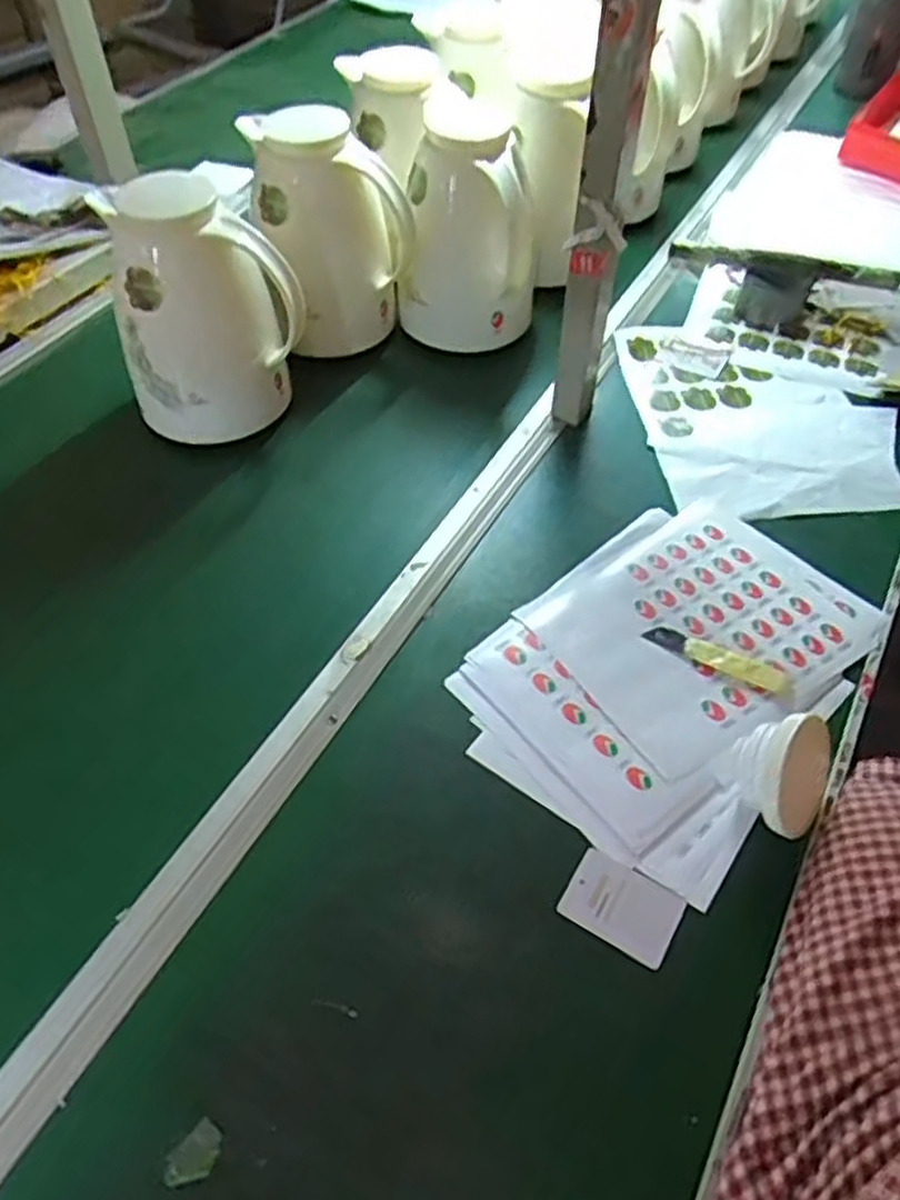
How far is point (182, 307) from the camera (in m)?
0.71
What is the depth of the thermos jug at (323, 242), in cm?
85.4
